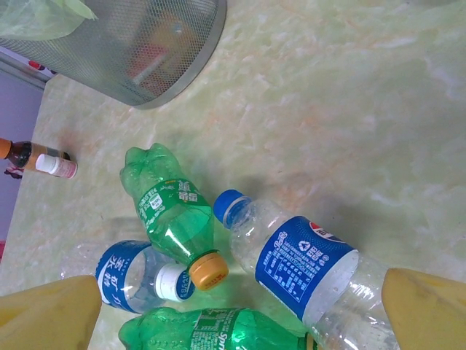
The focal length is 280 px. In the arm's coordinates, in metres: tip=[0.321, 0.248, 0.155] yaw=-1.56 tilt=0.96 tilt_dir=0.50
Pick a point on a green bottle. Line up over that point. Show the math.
Green bottle: pixel (171, 214)
Spot straight below the gripper: (322, 285)
Offset right in the image ≈ -0.117 m
Offset up in the image ≈ 0.056 m
Image right, in the arm's axes = (cos(yaw), sin(yaw)) = (cos(-1.56), sin(-1.56)) = (0.011, -1.000)
Image up, in the arm's axes = (-sin(yaw), cos(yaw)) = (1.000, 0.011)
Move = offset right * image right + offset up * image up = -0.117 * (0.011, -1.000) + 0.056 * (1.000, 0.011) = (0.055, 0.118) m
Target = tip + move = (0.321, 0.248) + (0.055, 0.118) = (0.376, 0.366) m
Length of the move = sqrt(0.055^2 + 0.118^2) = 0.130 m
Lined up before the move (within 0.02 m)? 0.130 >= 0.02, so no
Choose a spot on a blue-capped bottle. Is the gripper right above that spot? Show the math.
Blue-capped bottle: pixel (306, 266)
Spot straight below the gripper: (322, 285)
Offset right in the image ≈ -0.009 m
Offset up in the image ≈ 0.010 m
Image right, in the arm's axes = (cos(yaw), sin(yaw)) = (cos(-1.56), sin(-1.56)) = (0.011, -1.000)
Image up, in the arm's axes = (-sin(yaw), cos(yaw)) = (1.000, 0.011)
Move = offset right * image right + offset up * image up = -0.009 * (0.011, -1.000) + 0.010 * (1.000, 0.011) = (0.010, 0.009) m
Target = tip + move = (0.321, 0.248) + (0.010, 0.009) = (0.331, 0.257) m
Length of the move = sqrt(0.010^2 + 0.009^2) = 0.013 m
Lined up (within 0.02 m)? 0.013 < 0.02, so yes
